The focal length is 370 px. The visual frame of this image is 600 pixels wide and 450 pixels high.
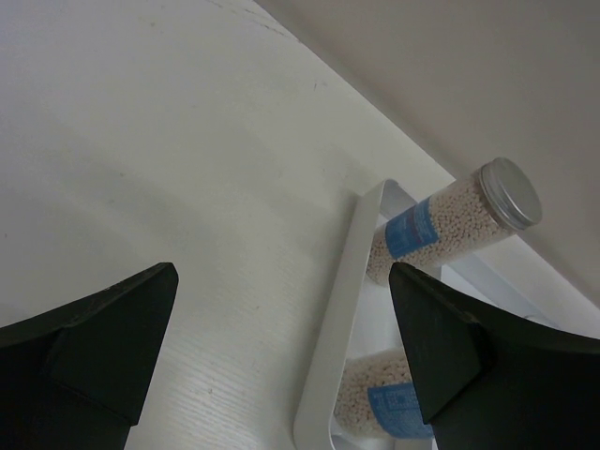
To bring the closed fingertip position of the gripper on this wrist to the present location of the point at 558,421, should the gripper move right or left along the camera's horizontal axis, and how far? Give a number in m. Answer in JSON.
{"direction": "right", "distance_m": 0.046}

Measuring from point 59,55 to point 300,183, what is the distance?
227 mm

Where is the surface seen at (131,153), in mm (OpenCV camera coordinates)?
(-124, -59, 280)

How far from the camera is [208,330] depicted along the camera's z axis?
252mm

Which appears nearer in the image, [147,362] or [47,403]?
[47,403]

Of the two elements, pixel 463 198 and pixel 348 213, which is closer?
pixel 463 198

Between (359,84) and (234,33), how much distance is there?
0.711 feet

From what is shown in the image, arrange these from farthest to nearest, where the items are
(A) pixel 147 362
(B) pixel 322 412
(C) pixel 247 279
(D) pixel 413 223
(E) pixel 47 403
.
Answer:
(D) pixel 413 223, (C) pixel 247 279, (B) pixel 322 412, (A) pixel 147 362, (E) pixel 47 403

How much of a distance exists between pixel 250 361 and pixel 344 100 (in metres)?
0.369

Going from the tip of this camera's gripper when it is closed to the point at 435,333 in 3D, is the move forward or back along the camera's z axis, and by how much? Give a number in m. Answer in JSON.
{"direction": "back", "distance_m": 0.049}

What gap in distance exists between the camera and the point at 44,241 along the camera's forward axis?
0.221 meters

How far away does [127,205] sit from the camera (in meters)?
0.260

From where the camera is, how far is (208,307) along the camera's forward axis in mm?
259

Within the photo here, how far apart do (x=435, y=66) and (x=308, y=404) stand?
1.545 feet

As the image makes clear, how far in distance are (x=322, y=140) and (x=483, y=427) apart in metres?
0.377

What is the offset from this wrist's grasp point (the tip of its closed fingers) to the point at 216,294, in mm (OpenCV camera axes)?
(-52, 30, 117)

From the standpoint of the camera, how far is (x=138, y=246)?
0.823 ft

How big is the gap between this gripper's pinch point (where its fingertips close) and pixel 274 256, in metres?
0.162

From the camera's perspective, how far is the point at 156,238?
260 mm

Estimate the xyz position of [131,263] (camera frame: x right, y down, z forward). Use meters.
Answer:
(-0.108, 0.022, 0.243)

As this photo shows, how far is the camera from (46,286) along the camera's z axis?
0.692ft

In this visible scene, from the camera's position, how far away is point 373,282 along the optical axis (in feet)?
1.194

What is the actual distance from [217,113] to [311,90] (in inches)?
6.23

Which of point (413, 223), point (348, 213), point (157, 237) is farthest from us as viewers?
point (348, 213)

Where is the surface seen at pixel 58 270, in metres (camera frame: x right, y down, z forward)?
(-0.141, 0.024, 0.218)

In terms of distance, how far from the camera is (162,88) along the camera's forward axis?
325mm

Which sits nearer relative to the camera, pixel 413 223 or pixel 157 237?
pixel 157 237
